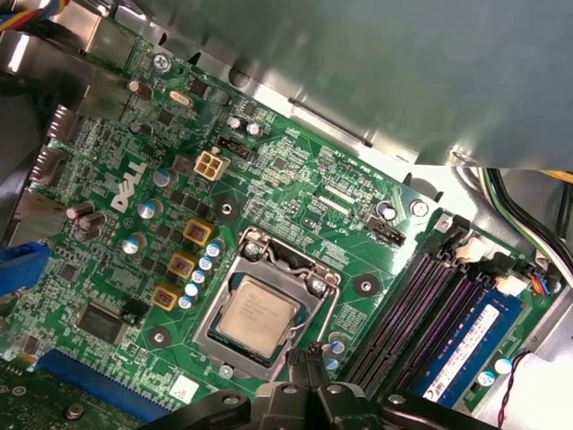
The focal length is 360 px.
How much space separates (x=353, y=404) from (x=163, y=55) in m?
0.154

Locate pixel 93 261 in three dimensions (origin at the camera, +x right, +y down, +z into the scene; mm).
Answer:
(-95, 20, 175)

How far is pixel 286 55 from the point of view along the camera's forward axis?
0.311ft

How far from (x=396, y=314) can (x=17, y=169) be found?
0.527 ft

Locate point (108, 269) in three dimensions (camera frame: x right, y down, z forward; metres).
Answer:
(-0.087, 0.024, 0.175)

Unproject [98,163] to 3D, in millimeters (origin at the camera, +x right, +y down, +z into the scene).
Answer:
(-88, -27, 167)

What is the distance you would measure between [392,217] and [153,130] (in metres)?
0.116

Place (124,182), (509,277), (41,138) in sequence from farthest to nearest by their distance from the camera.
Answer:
1. (124,182)
2. (509,277)
3. (41,138)

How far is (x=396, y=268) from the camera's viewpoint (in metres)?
0.167

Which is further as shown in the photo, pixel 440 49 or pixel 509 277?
pixel 509 277

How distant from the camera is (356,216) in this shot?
0.164m

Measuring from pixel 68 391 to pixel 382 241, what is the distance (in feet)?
0.542

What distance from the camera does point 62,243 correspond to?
0.571 feet

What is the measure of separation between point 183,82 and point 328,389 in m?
0.138

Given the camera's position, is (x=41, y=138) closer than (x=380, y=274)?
Yes

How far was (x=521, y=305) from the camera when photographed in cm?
13.6

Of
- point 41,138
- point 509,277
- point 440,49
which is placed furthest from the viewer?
point 509,277

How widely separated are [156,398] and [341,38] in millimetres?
192

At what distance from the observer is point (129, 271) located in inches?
6.87

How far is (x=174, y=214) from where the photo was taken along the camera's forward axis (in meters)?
0.169

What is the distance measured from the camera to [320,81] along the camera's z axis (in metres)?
0.102

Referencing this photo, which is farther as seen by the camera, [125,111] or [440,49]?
[125,111]

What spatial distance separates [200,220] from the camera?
0.164 m
